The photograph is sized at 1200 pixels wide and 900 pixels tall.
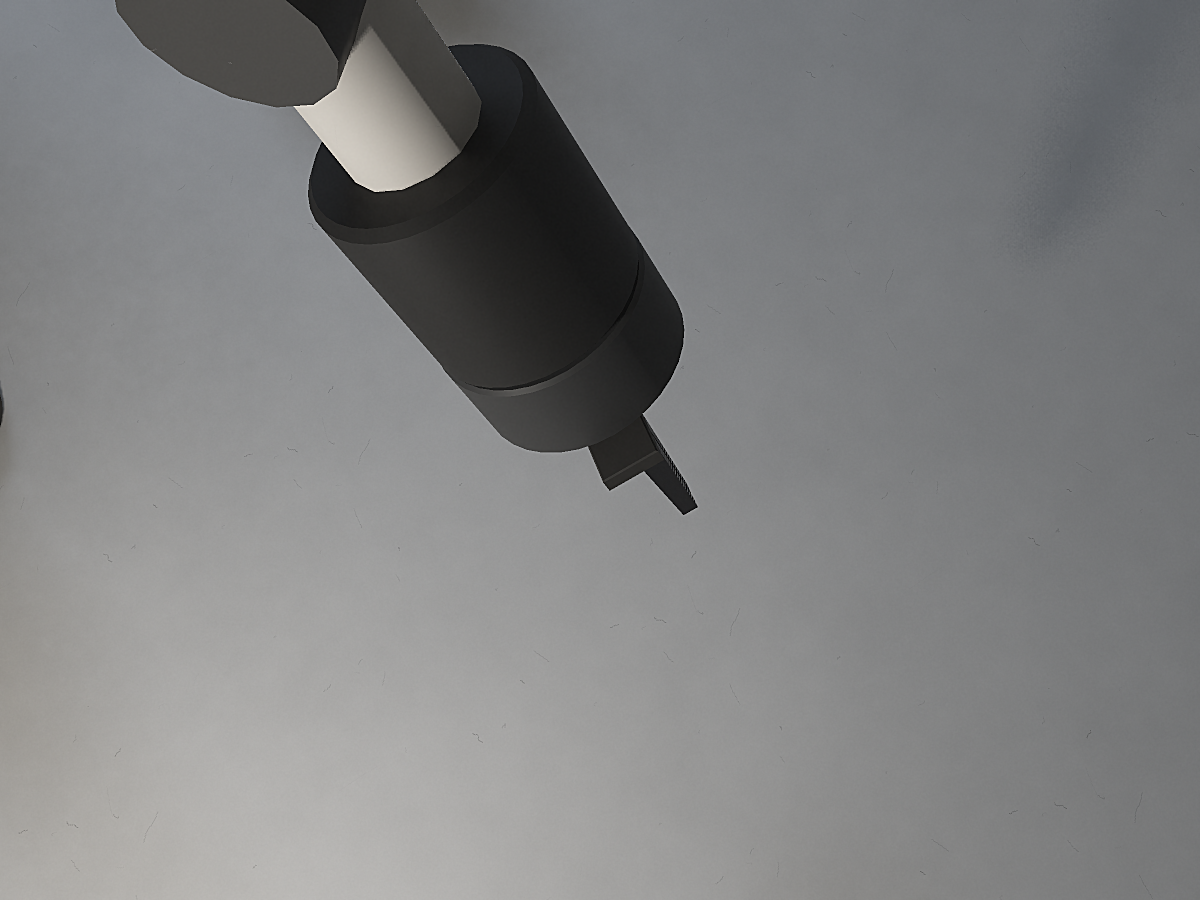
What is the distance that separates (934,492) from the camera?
0.745 m

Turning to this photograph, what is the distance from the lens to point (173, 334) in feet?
2.542

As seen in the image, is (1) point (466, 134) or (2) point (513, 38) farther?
(2) point (513, 38)

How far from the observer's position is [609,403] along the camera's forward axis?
453 millimetres

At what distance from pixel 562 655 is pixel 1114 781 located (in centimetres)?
27.3

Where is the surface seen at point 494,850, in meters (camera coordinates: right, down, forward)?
(-0.050, 0.189, 0.682)

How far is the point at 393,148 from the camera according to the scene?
38.3 centimetres

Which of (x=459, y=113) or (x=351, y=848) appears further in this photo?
(x=351, y=848)

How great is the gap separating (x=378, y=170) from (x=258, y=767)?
39.6 centimetres

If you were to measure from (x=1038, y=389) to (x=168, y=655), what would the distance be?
0.468m

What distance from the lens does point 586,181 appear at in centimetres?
41.8

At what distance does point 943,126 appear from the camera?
0.822 meters

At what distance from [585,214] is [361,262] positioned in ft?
0.215

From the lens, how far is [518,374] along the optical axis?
17.13 inches

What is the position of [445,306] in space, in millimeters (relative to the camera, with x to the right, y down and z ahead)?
(-44, -41, 411)

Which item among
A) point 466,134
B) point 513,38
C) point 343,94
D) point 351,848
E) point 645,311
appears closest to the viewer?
point 343,94

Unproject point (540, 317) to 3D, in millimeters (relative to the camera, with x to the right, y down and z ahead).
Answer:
(-17, -38, 419)

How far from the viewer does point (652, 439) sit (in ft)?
1.502

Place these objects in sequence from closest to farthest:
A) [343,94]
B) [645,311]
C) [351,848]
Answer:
[343,94]
[645,311]
[351,848]

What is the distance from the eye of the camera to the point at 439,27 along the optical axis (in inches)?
33.22

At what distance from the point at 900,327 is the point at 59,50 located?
50.7 centimetres

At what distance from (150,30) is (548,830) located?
1.465ft

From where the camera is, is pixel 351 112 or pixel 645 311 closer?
pixel 351 112
